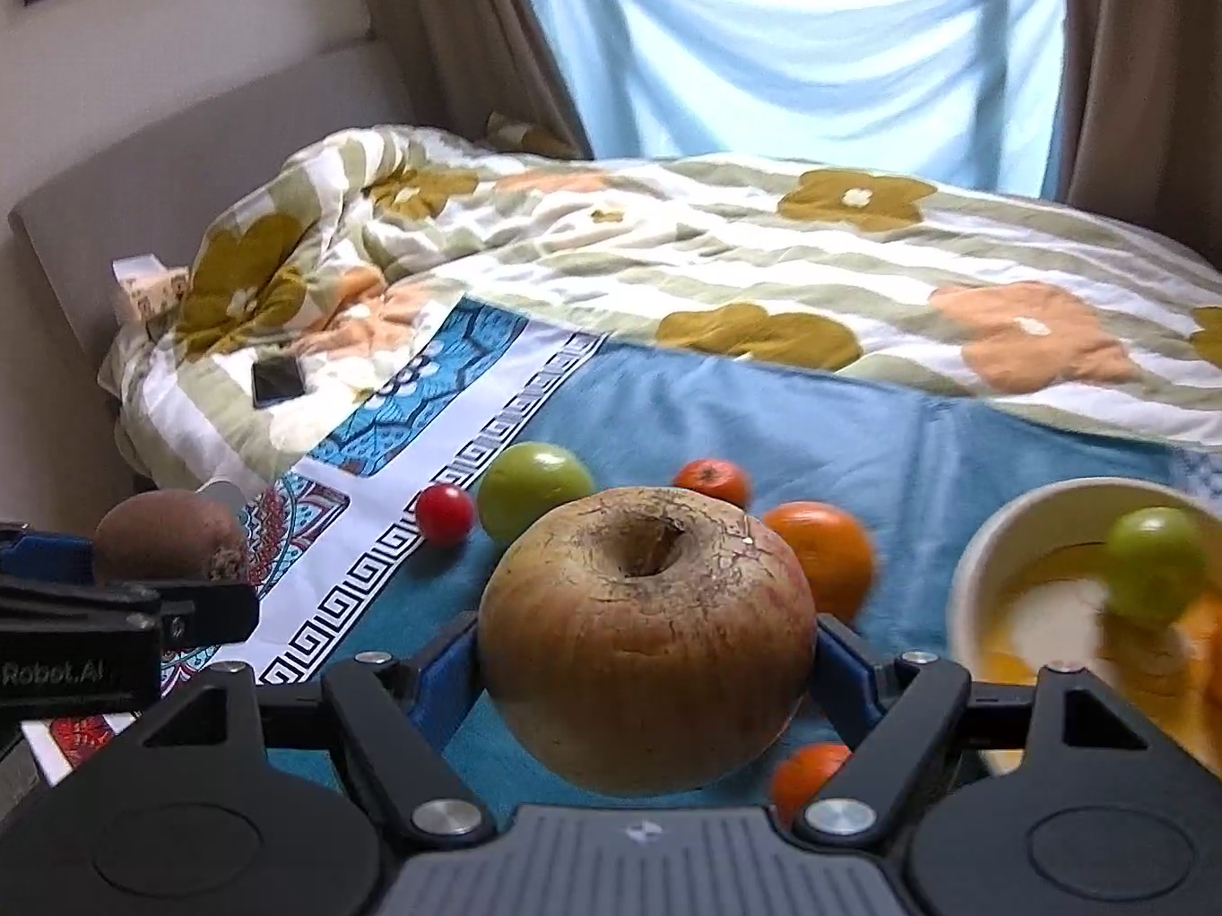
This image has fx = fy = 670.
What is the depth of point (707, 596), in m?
0.109
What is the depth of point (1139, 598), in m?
0.219
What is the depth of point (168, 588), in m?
0.124
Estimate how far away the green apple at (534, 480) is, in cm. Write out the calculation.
Physical size ≈ 5.3 cm
Opposite edges: (478, 514), (574, 456)
Size in the image = sqrt((574 - 478)^2 + (514 - 456)^2) = 112 px
Distance = focal length * physical size / size in the image = 670 * 5.3 / 112 = 31.7 cm
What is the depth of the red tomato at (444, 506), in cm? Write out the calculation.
Physical size ≈ 3.0 cm
Opposite edges: (444, 485), (444, 545)
Size in the image = 545 - 485 = 60 px
Distance = focal length * physical size / size in the image = 670 * 3.0 / 60 = 33.5 cm
